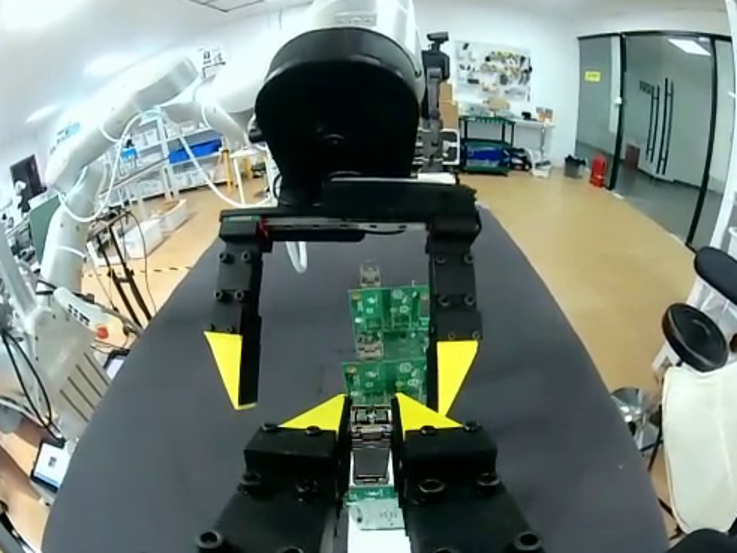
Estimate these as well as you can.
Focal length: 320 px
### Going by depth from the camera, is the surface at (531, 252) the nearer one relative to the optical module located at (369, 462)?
No.

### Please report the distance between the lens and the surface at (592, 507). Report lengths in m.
About 0.172 m.

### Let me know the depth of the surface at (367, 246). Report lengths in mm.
About 618 mm.

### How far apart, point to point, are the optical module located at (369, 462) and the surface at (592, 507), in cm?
About 24.6 cm.

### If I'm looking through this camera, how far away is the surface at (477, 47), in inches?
About 125.5 in.

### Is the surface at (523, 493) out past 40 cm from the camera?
No.

